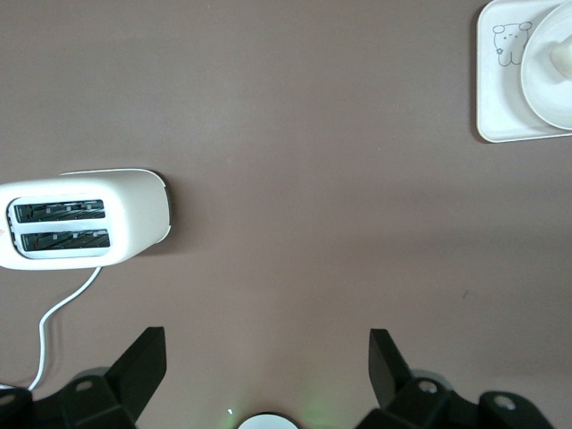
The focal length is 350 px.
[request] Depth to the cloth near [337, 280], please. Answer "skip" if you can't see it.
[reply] skip
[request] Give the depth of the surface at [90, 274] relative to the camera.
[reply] 66.2cm
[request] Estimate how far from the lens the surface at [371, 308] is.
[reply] 65.4cm
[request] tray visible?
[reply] yes
